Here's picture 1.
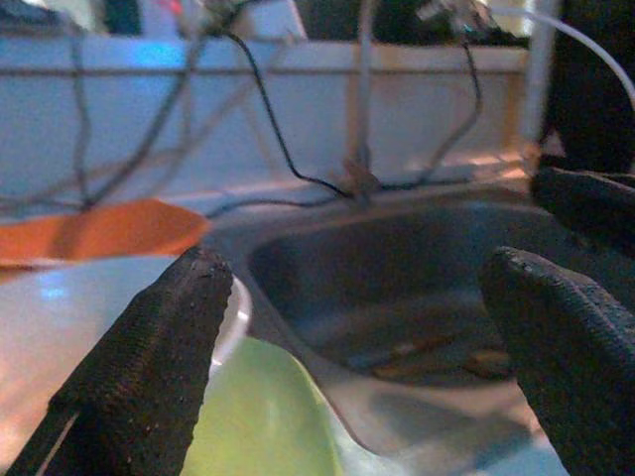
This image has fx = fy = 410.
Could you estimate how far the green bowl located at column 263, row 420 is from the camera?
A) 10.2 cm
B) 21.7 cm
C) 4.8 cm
B
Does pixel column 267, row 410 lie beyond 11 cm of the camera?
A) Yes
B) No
A
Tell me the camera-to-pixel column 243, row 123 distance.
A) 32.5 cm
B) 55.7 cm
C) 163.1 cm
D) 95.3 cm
B
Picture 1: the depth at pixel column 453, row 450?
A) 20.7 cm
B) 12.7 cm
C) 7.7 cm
A
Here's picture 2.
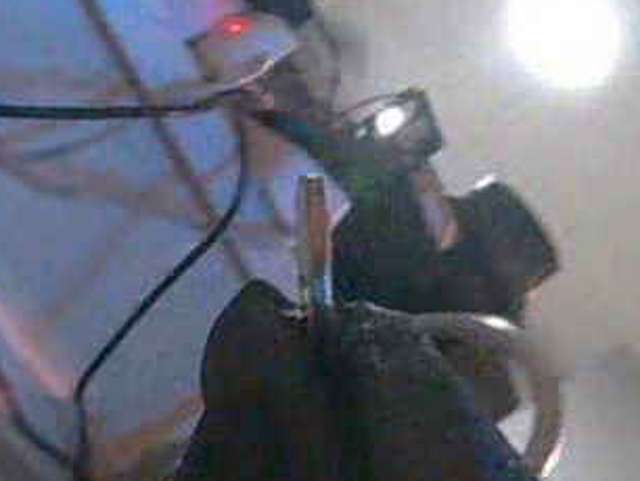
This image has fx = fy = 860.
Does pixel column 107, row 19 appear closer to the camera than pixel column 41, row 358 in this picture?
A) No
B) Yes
B
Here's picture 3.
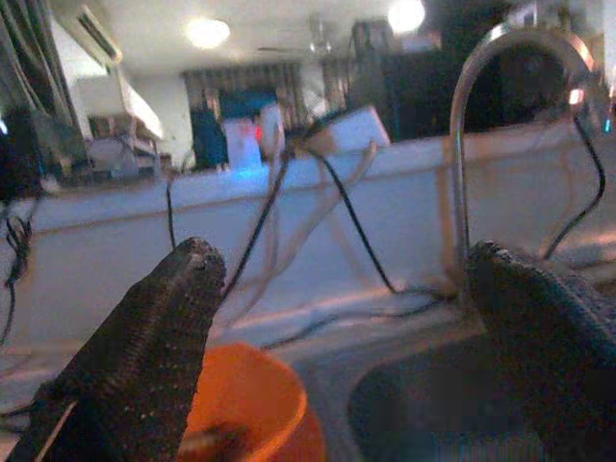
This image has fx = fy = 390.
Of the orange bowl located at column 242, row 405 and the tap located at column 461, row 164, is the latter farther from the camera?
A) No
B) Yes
B
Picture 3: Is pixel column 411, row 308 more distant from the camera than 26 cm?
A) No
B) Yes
B
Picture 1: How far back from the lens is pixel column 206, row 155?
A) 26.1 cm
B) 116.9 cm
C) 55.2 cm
C
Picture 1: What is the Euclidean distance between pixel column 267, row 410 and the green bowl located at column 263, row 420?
0.7 cm
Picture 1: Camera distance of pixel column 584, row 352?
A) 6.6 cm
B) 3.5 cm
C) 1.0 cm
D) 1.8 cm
A
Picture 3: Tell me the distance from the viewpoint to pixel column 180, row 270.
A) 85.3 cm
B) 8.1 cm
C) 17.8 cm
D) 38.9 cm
B
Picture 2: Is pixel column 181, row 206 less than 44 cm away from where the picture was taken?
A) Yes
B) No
B
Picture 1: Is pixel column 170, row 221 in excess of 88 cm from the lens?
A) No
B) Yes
A
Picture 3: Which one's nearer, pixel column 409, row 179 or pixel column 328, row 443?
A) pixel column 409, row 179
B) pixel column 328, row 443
B
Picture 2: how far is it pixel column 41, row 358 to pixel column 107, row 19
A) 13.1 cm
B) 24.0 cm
B
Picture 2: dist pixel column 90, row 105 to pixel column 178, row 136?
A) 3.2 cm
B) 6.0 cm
B
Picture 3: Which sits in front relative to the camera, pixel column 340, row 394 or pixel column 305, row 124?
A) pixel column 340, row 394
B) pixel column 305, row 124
A
